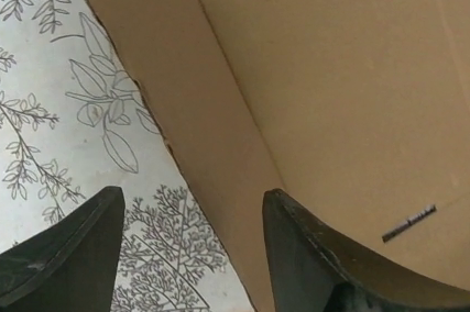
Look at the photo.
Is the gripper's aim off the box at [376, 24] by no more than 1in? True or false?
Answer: False.
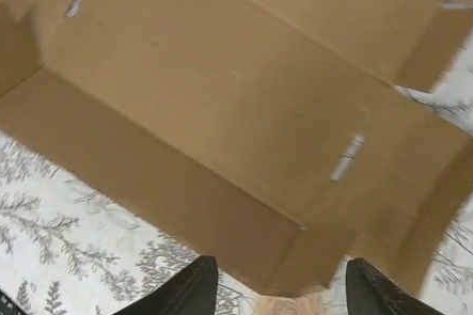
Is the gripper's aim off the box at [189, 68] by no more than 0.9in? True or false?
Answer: False.
